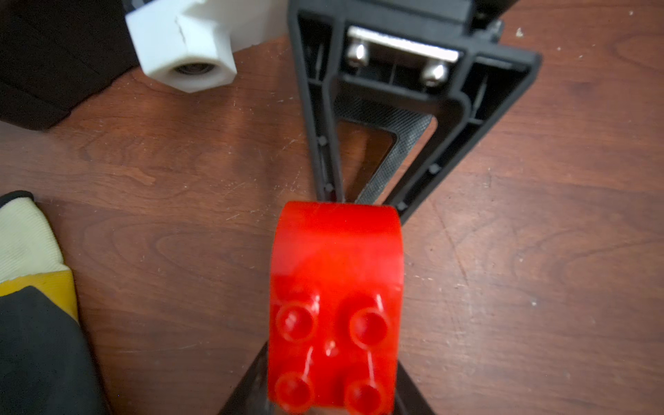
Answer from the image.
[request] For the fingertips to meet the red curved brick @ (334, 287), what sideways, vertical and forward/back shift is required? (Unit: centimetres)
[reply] 0.2 to the right; 4.1 up; 1.3 back
